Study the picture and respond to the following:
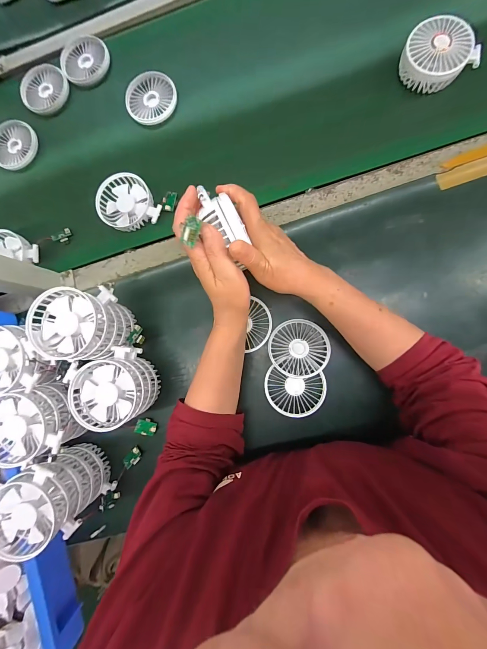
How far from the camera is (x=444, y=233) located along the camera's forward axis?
42.8cm

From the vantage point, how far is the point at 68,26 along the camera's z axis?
53.0 centimetres

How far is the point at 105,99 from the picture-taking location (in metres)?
0.51

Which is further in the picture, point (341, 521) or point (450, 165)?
point (450, 165)

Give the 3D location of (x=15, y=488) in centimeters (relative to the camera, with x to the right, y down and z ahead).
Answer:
(-28.8, 20.7, 36.0)

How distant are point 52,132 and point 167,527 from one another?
0.66 meters

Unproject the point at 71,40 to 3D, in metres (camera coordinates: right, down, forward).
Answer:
(-0.308, -0.511, 0.513)

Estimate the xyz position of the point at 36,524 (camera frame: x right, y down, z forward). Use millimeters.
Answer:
(-267, 257, 367)

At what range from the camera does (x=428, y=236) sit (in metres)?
0.43

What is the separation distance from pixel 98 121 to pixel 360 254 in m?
0.52

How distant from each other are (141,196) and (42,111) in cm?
26.8

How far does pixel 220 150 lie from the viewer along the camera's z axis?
51.8 cm

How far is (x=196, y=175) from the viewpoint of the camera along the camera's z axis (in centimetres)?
53.9

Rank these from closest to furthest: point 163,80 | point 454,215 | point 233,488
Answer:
point 233,488
point 454,215
point 163,80

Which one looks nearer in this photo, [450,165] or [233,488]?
[233,488]

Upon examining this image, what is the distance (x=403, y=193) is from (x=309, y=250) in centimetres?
16.1

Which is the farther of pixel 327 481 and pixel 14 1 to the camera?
pixel 14 1

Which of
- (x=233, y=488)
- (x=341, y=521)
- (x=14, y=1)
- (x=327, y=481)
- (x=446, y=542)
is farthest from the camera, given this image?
(x=14, y=1)

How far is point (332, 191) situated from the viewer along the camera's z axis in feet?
1.44

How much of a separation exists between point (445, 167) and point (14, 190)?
0.72 m

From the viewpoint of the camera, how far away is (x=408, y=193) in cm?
42.6

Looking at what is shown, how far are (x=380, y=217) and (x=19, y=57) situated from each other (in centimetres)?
72.4

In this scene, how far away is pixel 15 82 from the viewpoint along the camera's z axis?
1.724 feet
